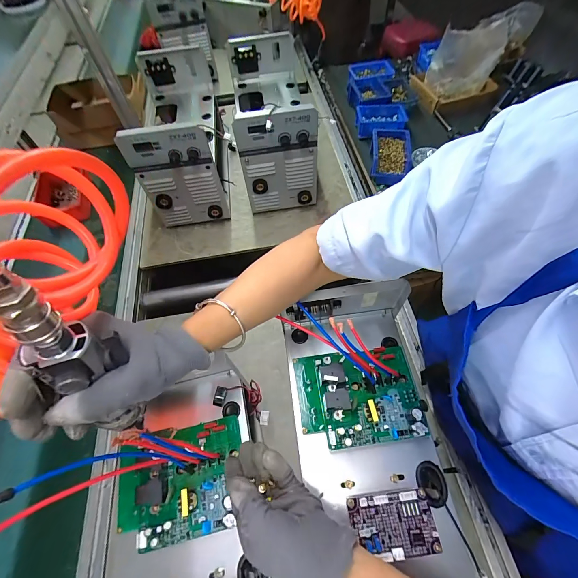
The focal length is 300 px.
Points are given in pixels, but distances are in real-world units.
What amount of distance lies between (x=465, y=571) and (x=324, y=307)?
1.106 feet

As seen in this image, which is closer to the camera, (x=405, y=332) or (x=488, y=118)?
(x=405, y=332)

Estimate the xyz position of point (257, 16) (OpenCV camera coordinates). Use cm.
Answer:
(-13.9, -122.2, 134.8)

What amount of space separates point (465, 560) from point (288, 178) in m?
0.739

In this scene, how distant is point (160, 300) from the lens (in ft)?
2.465

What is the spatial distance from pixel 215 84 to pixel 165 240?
90.9cm

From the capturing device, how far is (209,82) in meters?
0.877

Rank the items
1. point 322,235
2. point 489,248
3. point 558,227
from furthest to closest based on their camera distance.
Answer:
point 322,235
point 489,248
point 558,227

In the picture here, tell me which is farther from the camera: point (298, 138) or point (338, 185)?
point (338, 185)

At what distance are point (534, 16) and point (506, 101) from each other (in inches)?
18.14

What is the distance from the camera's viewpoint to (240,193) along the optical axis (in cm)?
88.9

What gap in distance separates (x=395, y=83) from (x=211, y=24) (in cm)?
90.1

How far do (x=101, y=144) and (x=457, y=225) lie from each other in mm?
1220

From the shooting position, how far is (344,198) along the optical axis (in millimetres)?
861

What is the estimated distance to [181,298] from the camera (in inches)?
29.71

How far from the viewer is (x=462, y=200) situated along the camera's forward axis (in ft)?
0.699

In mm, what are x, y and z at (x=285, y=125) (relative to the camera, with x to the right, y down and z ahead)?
(-7, -344, 631)

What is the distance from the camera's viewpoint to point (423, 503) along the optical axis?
34.7cm

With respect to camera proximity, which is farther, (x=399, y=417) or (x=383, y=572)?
(x=399, y=417)

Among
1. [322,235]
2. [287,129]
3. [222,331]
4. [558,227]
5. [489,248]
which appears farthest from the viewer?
[287,129]

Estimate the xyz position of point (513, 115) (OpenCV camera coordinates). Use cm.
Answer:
(14.5, -11.2, 19.4)

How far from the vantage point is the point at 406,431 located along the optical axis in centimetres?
38.5

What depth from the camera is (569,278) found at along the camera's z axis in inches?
7.03
